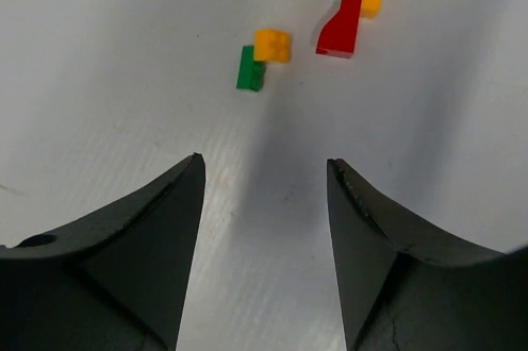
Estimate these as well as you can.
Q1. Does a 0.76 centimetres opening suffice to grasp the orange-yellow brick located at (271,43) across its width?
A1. No

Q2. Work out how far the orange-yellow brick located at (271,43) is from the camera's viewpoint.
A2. Approximately 21.6 centimetres

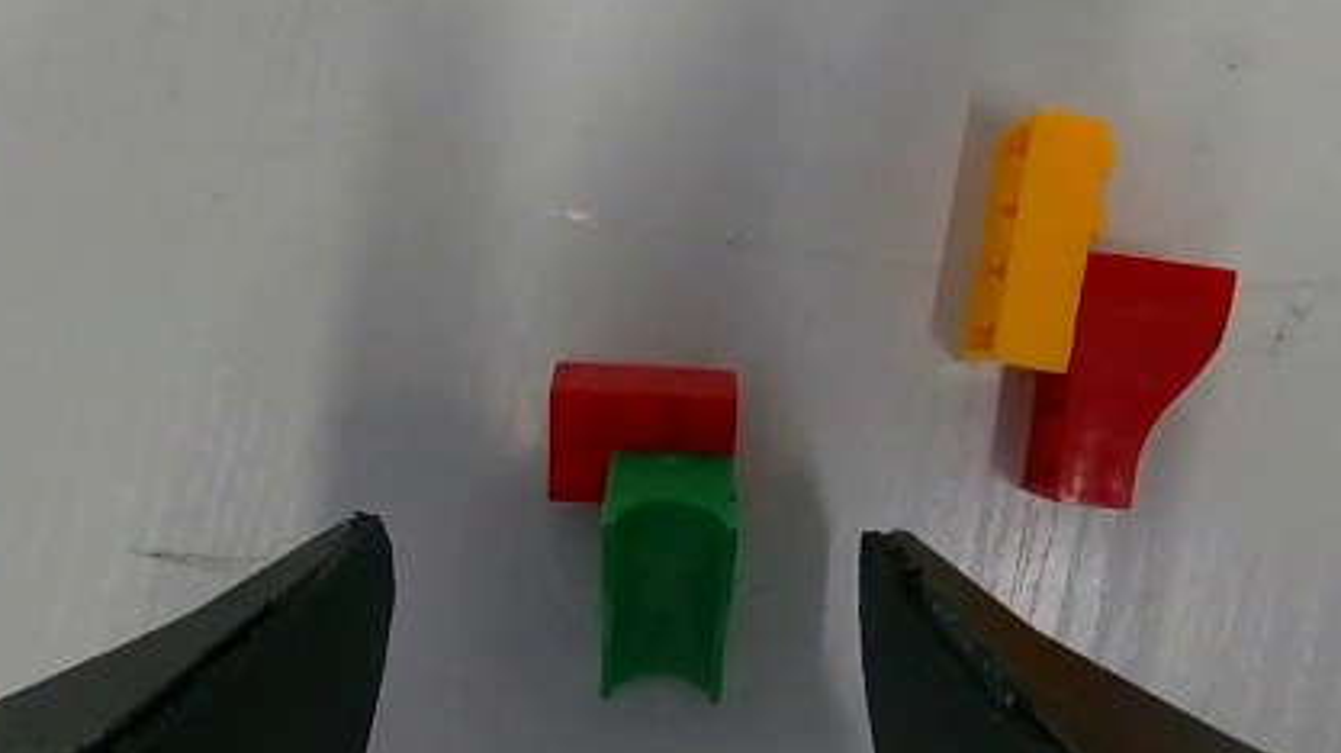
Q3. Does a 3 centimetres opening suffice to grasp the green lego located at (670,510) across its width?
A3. Yes

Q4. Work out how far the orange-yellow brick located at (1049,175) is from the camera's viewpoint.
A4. Approximately 15.7 centimetres

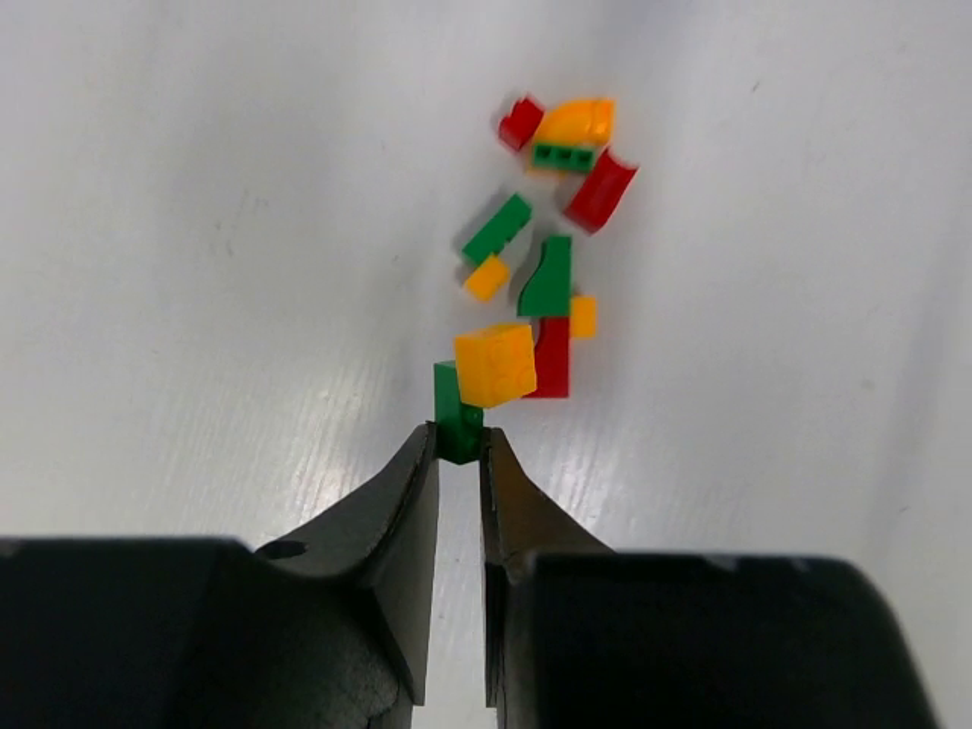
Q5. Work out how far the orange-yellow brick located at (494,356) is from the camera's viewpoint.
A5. Approximately 13.1 centimetres

